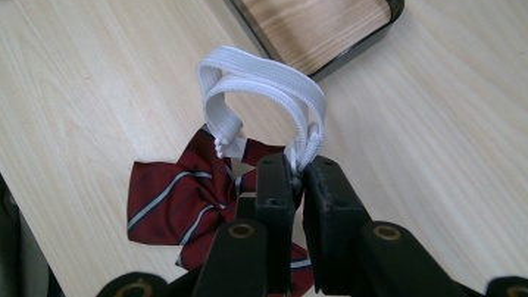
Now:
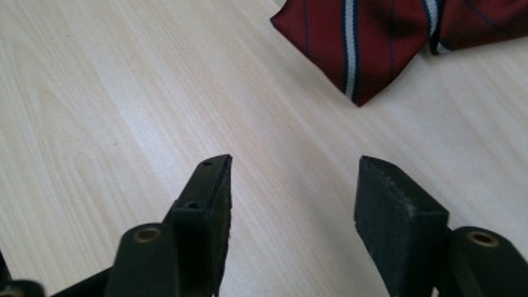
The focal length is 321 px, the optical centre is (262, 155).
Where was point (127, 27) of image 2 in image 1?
[137, 77]
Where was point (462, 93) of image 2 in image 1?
[372, 151]
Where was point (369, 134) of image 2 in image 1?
hidden
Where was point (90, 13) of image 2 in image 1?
[106, 62]
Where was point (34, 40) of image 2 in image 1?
[58, 78]
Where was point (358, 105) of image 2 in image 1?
hidden
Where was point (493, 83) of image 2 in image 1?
[391, 146]
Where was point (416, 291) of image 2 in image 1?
on the gripper
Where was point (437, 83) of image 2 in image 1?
[357, 142]
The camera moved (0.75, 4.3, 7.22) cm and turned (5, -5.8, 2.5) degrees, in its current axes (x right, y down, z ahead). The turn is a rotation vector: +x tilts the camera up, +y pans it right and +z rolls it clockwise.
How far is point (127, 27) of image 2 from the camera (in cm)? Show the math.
In image 1: (137, 77)
Lens distortion: small
Without the rotation = (137, 77) rotated by (-5, 5.8, -2.5) degrees = (172, 113)
Parallax in y = 113 - 27 = 86 px
Pixels from centre = 113 - 155 = -42 px
Depth = (focal length * move down - pixels from centre * move ahead) / parallax = (321 * 4.3 - (-42) * 7.22) / 86 = (1380.3 - (-303.24)) / 86 = 1683.54 / 86 = 19.6 cm
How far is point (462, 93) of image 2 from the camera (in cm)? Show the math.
In image 1: (372, 151)
Lens distortion: small
Without the rotation = (372, 151) rotated by (-5, 5.8, -2.5) degrees = (410, 174)
Parallax in y = 174 - 93 = 81 px
Pixels from centre = 174 - 155 = 19 px
Depth = (focal length * move down - pixels from centre * move ahead) / parallax = (321 * 4.3 - 19 * 7.22) / 81 = (1380.3 - 137.18) / 81 = 1243.12 / 81 = 15.3 cm
